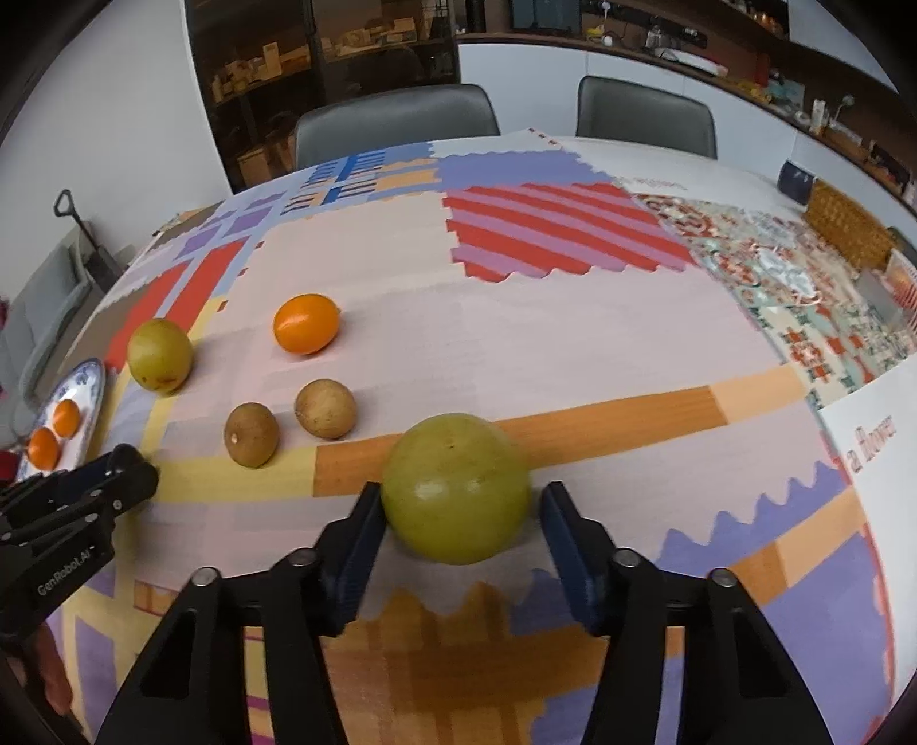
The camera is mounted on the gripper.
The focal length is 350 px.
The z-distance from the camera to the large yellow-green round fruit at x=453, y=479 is 0.10 m.
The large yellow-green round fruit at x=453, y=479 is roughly 0.05 m across.
